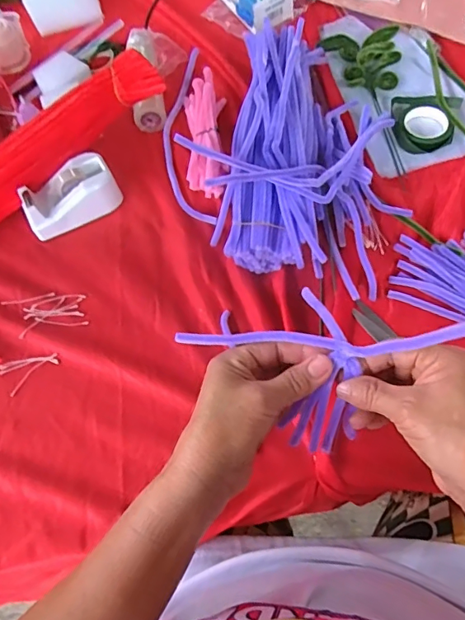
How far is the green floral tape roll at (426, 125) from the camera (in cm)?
52.6
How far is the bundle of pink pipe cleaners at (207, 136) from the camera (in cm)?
53.9
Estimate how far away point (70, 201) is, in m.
0.487
